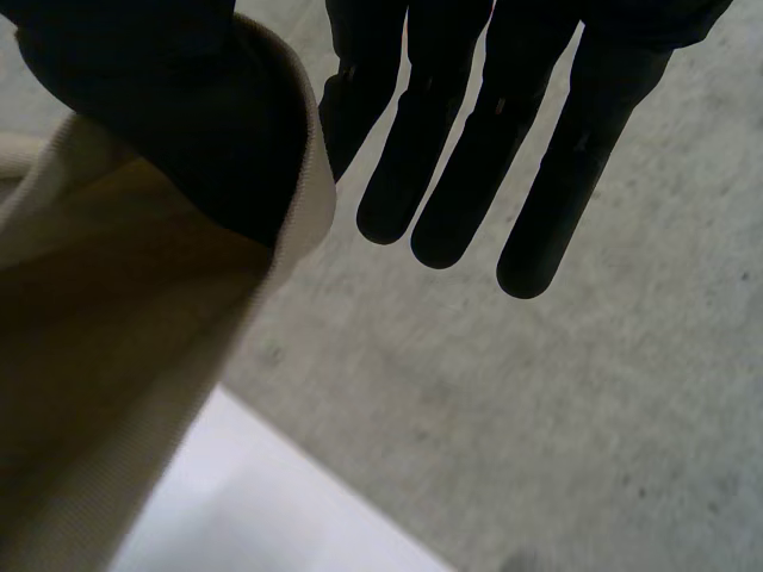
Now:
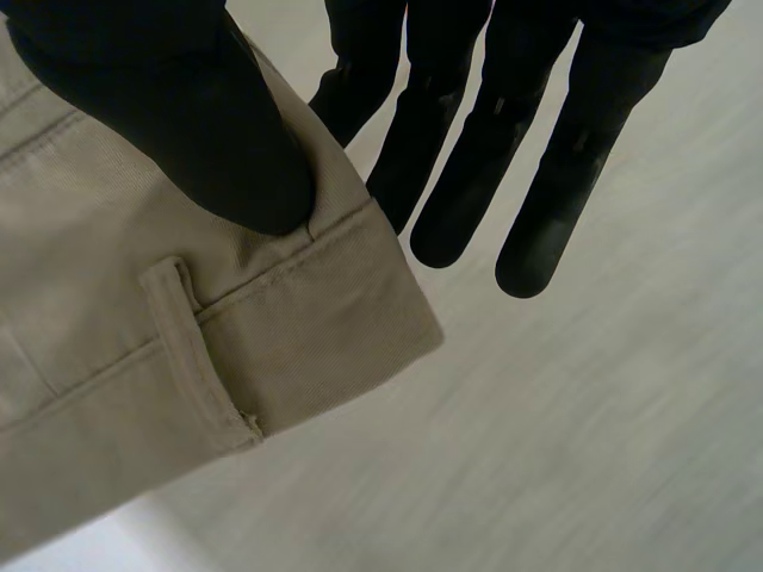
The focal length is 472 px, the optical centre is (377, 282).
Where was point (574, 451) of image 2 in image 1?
[636, 259]
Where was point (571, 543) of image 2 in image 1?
[640, 356]
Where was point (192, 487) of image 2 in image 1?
[234, 353]
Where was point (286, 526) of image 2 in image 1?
[337, 377]
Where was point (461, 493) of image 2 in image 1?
[518, 320]
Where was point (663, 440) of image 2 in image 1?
[736, 235]
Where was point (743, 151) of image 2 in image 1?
out of view
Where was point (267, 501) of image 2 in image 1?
[313, 355]
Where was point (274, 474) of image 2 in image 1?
[317, 328]
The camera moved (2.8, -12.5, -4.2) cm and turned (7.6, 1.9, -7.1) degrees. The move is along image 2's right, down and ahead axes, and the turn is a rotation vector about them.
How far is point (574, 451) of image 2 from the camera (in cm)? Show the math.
Same point in image 1: (636, 259)
Lens distortion: small
Without the rotation = (636, 259) rotated by (-7.6, -1.9, 7.1) degrees = (615, 352)
Parallax in y = 352 - 451 = -99 px
Pixels from centre = 352 - 282 = 70 px
Depth = (focal length · move down - pixels from centre · move ahead) / parallax = (472 · (-12.5) - 70 · (-4.2)) / (-99) = (-5900 - (-294)) / (-99) = -5606 / (-99) = 56.6 cm
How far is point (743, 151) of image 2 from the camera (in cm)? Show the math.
Same point in image 1: out of view, so can't triangulate
Depth ≈ 58.2 cm
